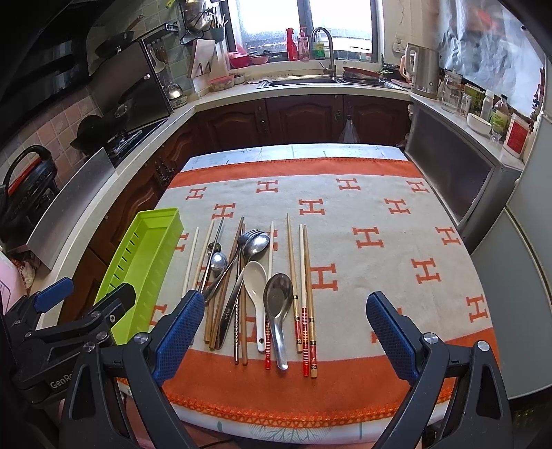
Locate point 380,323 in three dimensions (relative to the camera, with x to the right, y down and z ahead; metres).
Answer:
(0.049, 0.044, 0.095)

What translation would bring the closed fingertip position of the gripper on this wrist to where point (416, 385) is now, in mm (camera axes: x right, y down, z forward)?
(42, 12, -83)

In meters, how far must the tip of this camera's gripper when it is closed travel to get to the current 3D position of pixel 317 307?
0.16

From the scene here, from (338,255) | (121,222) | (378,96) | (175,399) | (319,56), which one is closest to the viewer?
(175,399)

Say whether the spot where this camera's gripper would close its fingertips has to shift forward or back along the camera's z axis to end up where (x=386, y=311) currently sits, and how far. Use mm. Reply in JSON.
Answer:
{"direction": "back", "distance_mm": 35}

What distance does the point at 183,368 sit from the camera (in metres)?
0.22

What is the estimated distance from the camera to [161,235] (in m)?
0.39

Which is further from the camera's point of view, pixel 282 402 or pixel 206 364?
pixel 206 364

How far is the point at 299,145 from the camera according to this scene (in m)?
0.58

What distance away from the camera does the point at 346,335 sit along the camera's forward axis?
24.1 centimetres

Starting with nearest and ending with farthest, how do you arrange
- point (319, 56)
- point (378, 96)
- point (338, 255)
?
point (338, 255)
point (378, 96)
point (319, 56)

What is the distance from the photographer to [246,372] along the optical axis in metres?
0.22

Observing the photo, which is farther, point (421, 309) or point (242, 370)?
point (421, 309)

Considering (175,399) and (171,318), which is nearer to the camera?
(171,318)

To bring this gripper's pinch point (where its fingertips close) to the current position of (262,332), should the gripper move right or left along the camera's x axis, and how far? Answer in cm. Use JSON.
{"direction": "left", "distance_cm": 3.1}

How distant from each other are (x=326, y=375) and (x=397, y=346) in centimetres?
17.8

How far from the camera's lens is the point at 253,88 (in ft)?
2.86

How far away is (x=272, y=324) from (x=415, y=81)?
1.27 meters

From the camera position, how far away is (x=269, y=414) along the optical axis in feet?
0.60

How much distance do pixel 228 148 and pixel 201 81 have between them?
0.51 metres

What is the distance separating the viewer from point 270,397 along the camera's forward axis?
0.20 m

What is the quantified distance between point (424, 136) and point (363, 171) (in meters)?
0.64

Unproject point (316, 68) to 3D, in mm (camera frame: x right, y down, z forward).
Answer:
(208, -1131, 1076)

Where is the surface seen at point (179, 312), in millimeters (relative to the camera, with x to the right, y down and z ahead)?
(-52, 37, 90)

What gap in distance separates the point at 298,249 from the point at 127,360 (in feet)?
0.97

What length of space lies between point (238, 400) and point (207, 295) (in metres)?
0.16

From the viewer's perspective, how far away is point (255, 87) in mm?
905
